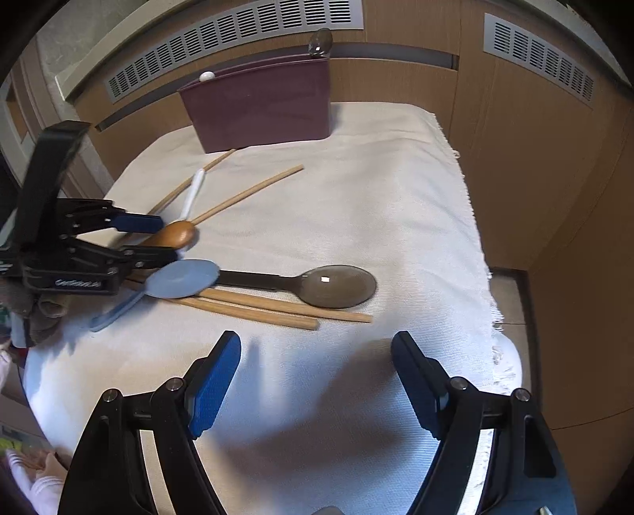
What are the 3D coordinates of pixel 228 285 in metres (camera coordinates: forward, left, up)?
(0.167, 0.063, -0.012)

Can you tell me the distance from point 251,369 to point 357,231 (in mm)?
120

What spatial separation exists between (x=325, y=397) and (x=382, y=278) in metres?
0.080

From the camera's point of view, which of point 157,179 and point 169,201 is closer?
point 169,201

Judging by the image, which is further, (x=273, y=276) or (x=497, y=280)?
(x=497, y=280)

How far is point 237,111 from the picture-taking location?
23.7 centimetres

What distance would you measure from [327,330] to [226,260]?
9.6 centimetres

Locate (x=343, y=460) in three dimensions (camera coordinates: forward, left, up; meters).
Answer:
(0.097, -0.014, -0.098)

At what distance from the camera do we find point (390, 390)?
114mm

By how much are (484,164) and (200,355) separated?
0.538 metres

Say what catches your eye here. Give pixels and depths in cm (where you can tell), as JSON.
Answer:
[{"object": "wooden spoon", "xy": [176, 234], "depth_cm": 18.7}, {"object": "cloth", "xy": [377, 178], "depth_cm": 20.4}, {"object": "clear spoon", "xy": [320, 41]}, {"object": "maroon utensil holder", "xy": [261, 106], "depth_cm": 23.3}, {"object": "dark translucent spoon", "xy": [337, 285], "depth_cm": 14.7}]

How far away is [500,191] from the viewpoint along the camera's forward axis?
0.404 meters

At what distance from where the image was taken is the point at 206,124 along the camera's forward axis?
25.1 centimetres

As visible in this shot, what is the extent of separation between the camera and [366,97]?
0.328 meters

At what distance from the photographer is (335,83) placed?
318 mm

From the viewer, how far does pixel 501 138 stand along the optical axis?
12.03 inches

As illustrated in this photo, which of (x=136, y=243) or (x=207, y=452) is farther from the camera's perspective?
(x=136, y=243)

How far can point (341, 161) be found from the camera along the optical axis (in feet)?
0.771
